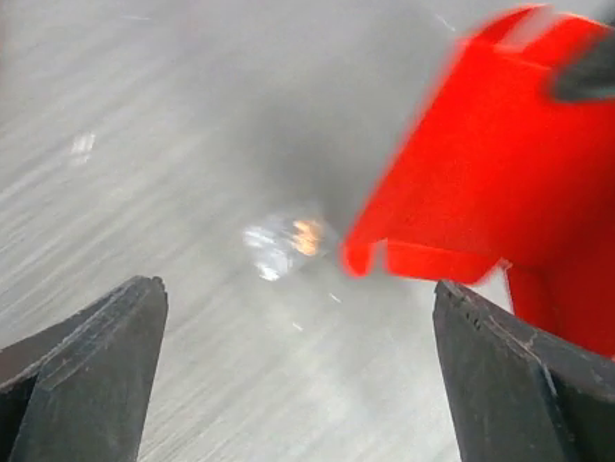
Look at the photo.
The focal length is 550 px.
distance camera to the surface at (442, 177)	24.9cm
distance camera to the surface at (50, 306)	37.7cm
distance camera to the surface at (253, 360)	38.9cm
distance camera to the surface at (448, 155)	23.8cm
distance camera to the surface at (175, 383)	37.9cm
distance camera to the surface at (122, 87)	40.8cm
